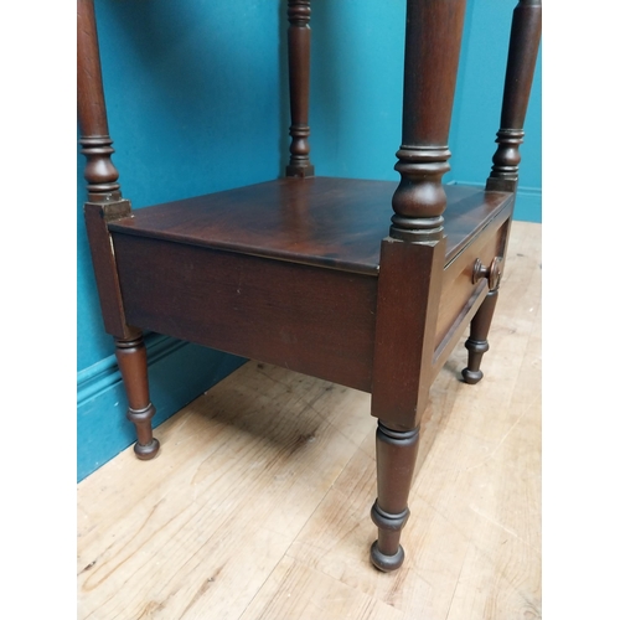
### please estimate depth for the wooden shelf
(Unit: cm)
About 89.0 cm

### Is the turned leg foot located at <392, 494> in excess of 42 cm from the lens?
Yes

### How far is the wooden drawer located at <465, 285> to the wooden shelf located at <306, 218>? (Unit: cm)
About 21.7 cm

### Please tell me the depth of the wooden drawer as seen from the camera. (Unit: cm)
About 88.7 cm

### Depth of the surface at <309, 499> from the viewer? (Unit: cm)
About 95.3 cm

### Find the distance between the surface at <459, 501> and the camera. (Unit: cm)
About 95.1 cm

